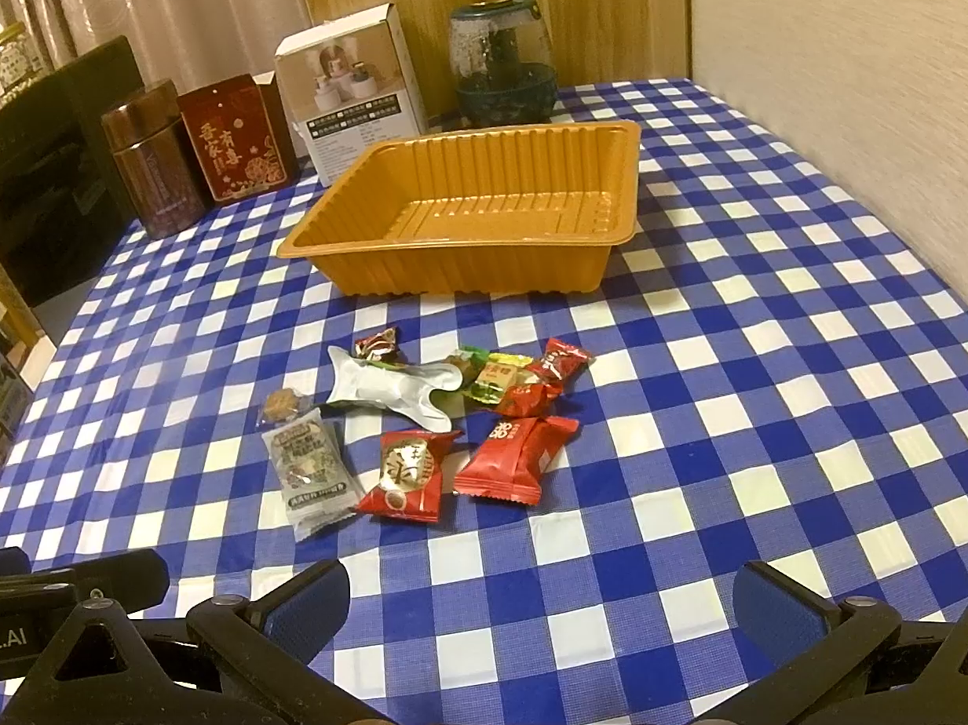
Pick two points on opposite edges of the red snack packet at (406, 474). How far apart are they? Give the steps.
Actual span: about 5.1 cm
Endpoints: (396, 518), (418, 430)
Span in the image = sqrt((418 - 396)^2 + (518 - 430)^2) = 91 px
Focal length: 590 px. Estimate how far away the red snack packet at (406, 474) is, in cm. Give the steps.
Depth = focal length * actual span / span in the image = 590 * 5.1 / 91 = 33.1 cm
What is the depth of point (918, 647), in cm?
7.3
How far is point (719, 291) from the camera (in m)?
0.417
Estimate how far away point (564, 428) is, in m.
0.339
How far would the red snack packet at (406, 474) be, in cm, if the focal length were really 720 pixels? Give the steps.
Depth = focal length * actual span / span in the image = 720 * 5.1 / 91 = 40.4 cm
